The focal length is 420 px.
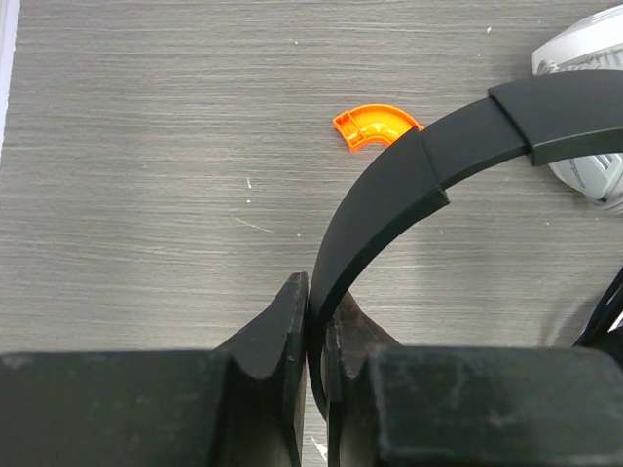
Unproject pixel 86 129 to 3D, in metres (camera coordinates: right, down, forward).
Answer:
(-0.217, -0.100, 0.408)

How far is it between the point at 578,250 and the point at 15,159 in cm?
53.4

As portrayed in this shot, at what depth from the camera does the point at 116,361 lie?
3.4cm

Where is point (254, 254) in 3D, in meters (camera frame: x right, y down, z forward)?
(-0.052, 0.019, 0.385)

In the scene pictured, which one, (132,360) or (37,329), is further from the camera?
(37,329)

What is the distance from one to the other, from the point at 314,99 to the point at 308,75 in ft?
0.083

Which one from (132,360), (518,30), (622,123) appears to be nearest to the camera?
(132,360)

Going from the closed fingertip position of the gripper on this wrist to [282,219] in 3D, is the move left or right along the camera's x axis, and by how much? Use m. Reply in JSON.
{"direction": "left", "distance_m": 0.027}

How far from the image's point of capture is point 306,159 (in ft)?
1.289

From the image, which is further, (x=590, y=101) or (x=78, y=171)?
(x=78, y=171)

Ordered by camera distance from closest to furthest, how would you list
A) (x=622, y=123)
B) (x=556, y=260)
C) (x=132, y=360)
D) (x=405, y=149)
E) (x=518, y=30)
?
(x=132, y=360), (x=622, y=123), (x=405, y=149), (x=556, y=260), (x=518, y=30)

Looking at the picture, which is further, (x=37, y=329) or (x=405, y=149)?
(x=37, y=329)

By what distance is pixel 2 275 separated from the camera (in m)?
0.395

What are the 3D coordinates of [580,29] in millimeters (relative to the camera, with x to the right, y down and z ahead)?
(204, -154, 311)

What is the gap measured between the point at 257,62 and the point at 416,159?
35.7cm

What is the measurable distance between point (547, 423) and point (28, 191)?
0.474m

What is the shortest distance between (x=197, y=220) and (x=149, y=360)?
14.58 inches

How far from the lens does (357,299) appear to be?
375 mm

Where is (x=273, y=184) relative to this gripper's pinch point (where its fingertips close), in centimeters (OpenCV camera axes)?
(-3.6, -6.4, 24.2)

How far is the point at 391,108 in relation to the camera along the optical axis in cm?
37.9

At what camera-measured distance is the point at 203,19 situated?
0.415 metres

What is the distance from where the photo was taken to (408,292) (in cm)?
37.4

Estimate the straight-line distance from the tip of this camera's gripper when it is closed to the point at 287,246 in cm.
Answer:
23.6

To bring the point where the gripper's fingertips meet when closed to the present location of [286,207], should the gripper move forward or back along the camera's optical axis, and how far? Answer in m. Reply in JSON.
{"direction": "forward", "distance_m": 0.239}

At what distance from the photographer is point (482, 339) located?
0.365 metres

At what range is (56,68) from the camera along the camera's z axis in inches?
16.40

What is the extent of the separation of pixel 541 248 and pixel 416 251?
113mm
